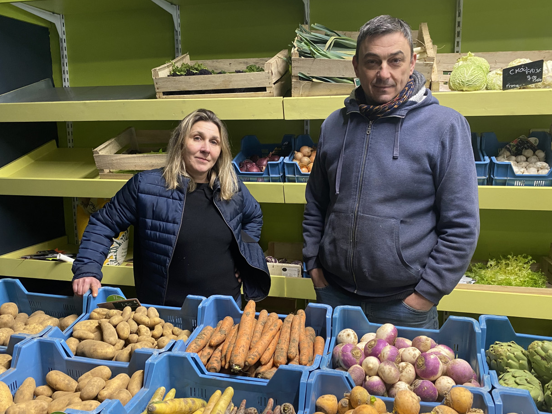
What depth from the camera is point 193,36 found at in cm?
337

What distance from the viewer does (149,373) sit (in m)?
1.30

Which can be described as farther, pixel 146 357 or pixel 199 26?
pixel 199 26

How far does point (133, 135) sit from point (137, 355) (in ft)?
7.59

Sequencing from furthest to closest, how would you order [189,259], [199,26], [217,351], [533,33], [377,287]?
[199,26], [533,33], [189,259], [377,287], [217,351]

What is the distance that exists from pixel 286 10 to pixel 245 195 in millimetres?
1598

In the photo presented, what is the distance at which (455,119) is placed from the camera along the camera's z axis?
1.65 m

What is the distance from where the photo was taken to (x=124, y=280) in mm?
3069

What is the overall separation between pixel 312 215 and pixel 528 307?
4.54 feet

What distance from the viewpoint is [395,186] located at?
5.45 ft

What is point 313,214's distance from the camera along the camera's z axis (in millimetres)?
2039

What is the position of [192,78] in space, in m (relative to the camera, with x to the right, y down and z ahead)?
(-0.50, -0.78, 2.71)

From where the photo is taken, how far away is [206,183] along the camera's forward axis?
2.17m

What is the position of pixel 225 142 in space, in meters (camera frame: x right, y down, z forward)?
(-0.24, -0.31, 2.18)

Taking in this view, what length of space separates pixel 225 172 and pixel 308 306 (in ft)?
2.62

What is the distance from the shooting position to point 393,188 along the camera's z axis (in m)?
1.66

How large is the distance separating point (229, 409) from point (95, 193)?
2125 mm

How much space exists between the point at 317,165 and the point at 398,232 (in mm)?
490

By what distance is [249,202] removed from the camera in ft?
7.56

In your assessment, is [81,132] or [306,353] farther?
[81,132]

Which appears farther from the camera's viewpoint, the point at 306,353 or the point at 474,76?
the point at 474,76

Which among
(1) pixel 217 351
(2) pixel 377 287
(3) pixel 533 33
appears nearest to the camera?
(1) pixel 217 351

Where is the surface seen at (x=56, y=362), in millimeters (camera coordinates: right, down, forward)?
(-720, 508, 1476)
